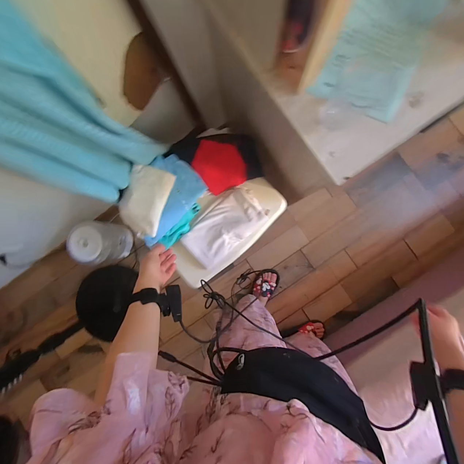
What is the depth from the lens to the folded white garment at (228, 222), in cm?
82.0
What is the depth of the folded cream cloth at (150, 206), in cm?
76.3
